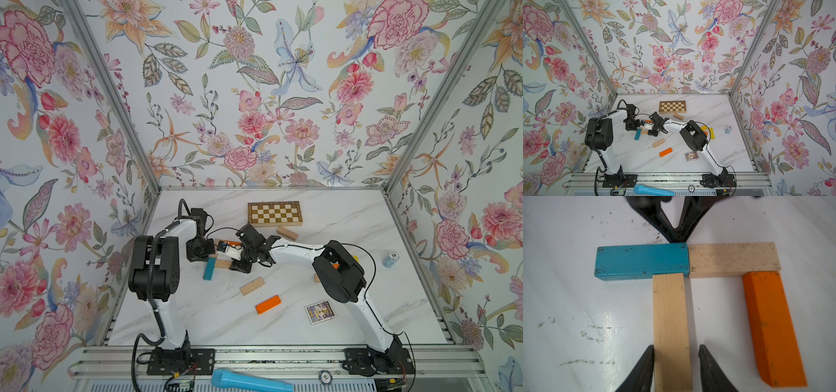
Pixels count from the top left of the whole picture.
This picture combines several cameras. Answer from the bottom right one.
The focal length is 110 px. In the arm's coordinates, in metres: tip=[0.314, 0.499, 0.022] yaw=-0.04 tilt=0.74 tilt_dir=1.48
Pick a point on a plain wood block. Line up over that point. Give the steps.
Plain wood block: at (670, 328)
Going straight down, the gripper lands at: (676, 352)
Gap right in the image ≈ -0.005 m
Gap up in the image ≈ 0.019 m
Image right, in the arm's axes = (cos(yaw), sin(yaw)) = (cos(-0.04), sin(-0.04)) = (0.999, -0.040)
Image up, in the arm's axes = (-sin(yaw), cos(yaw)) = (0.040, 0.999)
Move = gap right · image right + gap up · image up = -0.005 · (0.999, -0.040) + 0.019 · (0.040, 0.999) = (-0.004, 0.019) m
Target = tip + move = (0.314, 0.499) + (-0.004, 0.019) = (0.310, 0.518) m
Distance to move = √((-0.004)² + 0.019²) = 0.019 m
Lined up before moving (within 0.02 m)? 0.019 < 0.02, so yes
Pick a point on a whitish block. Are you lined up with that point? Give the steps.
Whitish block: at (733, 260)
Going straight down, the gripper lands at: (676, 352)
Gap right in the image ≈ 0.055 m
Gap up in the image ≈ 0.079 m
Image right, in the arm's axes = (cos(yaw), sin(yaw)) = (cos(-0.04), sin(-0.04)) = (0.999, -0.040)
Image up, in the arm's axes = (-sin(yaw), cos(yaw)) = (0.040, 0.999)
Move = gap right · image right + gap up · image up = 0.055 · (0.999, -0.040) + 0.079 · (0.040, 0.999) = (0.058, 0.077) m
Target = tip + move = (0.314, 0.499) + (0.058, 0.077) = (0.372, 0.576) m
Distance to move = √(0.058² + 0.077²) = 0.096 m
Lined up (within 0.02 m)? 0.096 ≥ 0.02, so no
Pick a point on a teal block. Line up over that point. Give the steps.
Teal block: at (641, 261)
Going straight down, the gripper lands at: (676, 352)
Gap right in the image ≈ -0.034 m
Gap up in the image ≈ 0.076 m
Image right, in the arm's axes = (cos(yaw), sin(yaw)) = (cos(-0.04), sin(-0.04)) = (0.999, -0.040)
Image up, in the arm's axes = (-sin(yaw), cos(yaw)) = (0.040, 0.999)
Move = gap right · image right + gap up · image up = -0.034 · (0.999, -0.040) + 0.076 · (0.040, 0.999) = (-0.031, 0.077) m
Target = tip + move = (0.314, 0.499) + (-0.031, 0.077) = (0.283, 0.576) m
Distance to move = √((-0.031)² + 0.077²) = 0.083 m
Lined up before moving (within 0.02 m)? 0.083 ≥ 0.02, so no
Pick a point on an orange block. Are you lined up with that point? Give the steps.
Orange block: at (773, 328)
Going straight down, the gripper lands at: (676, 352)
Gap right in the image ≈ 0.083 m
Gap up in the image ≈ 0.019 m
Image right, in the arm's axes = (cos(yaw), sin(yaw)) = (cos(-0.04), sin(-0.04)) = (0.999, -0.040)
Image up, in the arm's axes = (-sin(yaw), cos(yaw)) = (0.040, 0.999)
Move = gap right · image right + gap up · image up = 0.083 · (0.999, -0.040) + 0.019 · (0.040, 0.999) = (0.084, 0.016) m
Target = tip + move = (0.314, 0.499) + (0.084, 0.016) = (0.398, 0.515) m
Distance to move = √(0.084² + 0.016²) = 0.086 m
Lined up (within 0.02 m)? 0.086 ≥ 0.02, so no
